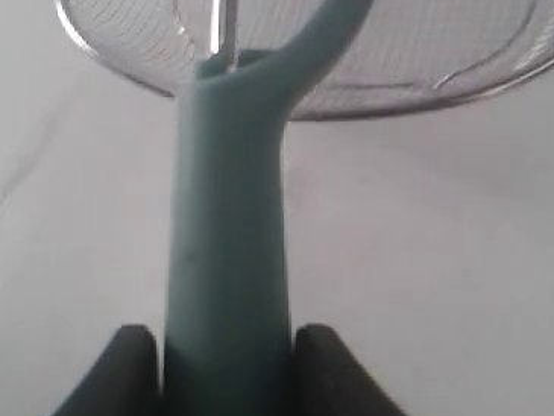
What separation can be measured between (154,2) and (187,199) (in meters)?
0.373

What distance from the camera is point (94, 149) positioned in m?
0.454

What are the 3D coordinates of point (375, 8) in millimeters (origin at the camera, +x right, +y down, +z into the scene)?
(55, -113, 427)

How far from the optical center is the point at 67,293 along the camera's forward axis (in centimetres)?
42.6

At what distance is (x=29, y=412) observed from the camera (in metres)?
0.409

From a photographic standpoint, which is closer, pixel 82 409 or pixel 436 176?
pixel 82 409

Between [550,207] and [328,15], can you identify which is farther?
[550,207]

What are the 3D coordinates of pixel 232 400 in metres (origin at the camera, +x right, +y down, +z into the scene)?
(-0.006, 0.027, 0.105)

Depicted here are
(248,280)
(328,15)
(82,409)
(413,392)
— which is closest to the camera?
(82,409)

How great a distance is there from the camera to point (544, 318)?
346 mm

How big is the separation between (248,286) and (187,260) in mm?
10

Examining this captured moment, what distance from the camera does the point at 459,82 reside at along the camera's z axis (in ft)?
1.297

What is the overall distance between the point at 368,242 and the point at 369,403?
0.294 metres

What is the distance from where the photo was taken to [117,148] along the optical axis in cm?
44.9

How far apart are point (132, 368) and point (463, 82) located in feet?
1.075

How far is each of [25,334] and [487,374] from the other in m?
0.252

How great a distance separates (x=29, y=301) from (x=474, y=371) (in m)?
0.249

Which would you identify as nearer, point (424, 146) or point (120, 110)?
point (424, 146)

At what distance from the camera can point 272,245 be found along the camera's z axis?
0.118 meters

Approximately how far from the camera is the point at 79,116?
46.7 centimetres

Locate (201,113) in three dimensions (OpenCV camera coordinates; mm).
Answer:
(-13, -16, 124)

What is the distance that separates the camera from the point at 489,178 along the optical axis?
0.377m

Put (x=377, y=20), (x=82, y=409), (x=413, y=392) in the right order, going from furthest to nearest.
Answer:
(x=377, y=20) > (x=413, y=392) > (x=82, y=409)
